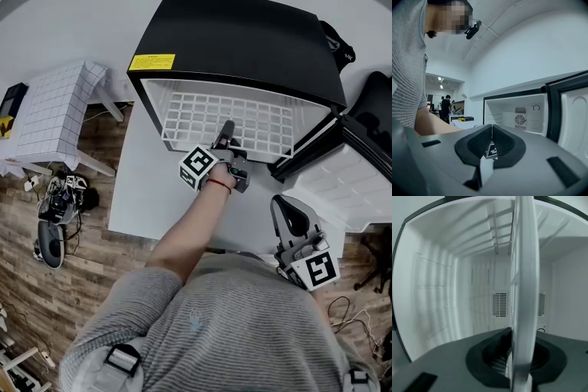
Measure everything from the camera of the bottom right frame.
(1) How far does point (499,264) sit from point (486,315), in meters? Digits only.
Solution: 0.187
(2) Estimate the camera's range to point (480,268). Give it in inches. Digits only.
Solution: 11.1
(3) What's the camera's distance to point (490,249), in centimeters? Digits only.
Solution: 21.3
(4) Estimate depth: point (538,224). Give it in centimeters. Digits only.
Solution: 8.8
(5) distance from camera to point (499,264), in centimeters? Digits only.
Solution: 26.6
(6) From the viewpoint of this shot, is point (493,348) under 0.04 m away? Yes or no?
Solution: No
